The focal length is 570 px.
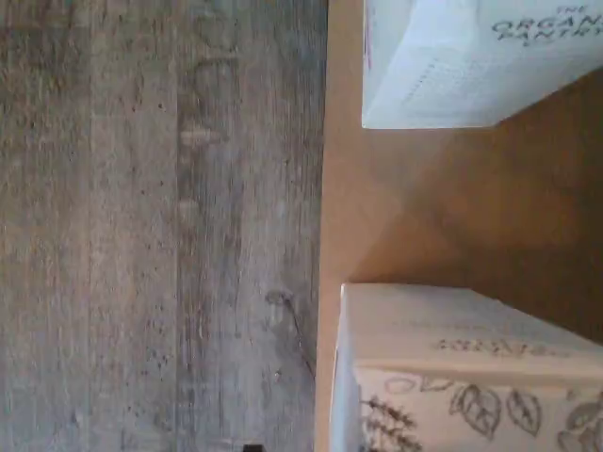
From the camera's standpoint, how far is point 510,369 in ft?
0.367

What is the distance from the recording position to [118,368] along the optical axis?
367 millimetres

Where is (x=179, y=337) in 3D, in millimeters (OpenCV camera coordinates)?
(-84, 65, 366)

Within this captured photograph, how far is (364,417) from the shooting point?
109 mm

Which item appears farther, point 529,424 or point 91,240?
point 91,240

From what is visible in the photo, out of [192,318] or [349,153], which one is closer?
[349,153]

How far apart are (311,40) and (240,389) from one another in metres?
0.227

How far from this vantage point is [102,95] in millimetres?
361

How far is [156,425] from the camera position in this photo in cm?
36.8

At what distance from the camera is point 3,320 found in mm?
366

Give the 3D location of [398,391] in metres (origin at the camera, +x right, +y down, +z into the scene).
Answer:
(0.017, 0.029, 0.108)

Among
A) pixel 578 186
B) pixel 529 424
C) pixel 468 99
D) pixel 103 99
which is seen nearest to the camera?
pixel 529 424

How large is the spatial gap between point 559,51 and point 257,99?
0.239 meters

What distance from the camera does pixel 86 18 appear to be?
0.359 m

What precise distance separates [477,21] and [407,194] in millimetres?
166

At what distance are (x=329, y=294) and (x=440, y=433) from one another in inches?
7.40

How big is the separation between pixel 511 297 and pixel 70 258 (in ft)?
0.873

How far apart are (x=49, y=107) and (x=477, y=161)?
0.263 meters

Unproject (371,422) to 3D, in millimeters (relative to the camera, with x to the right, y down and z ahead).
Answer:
(12, 35, 109)

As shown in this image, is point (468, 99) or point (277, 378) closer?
point (468, 99)

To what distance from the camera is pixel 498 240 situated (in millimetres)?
289

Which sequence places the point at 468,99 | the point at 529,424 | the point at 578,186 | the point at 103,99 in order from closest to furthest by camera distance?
the point at 529,424 < the point at 468,99 < the point at 578,186 < the point at 103,99

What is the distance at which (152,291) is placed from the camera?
0.365 metres
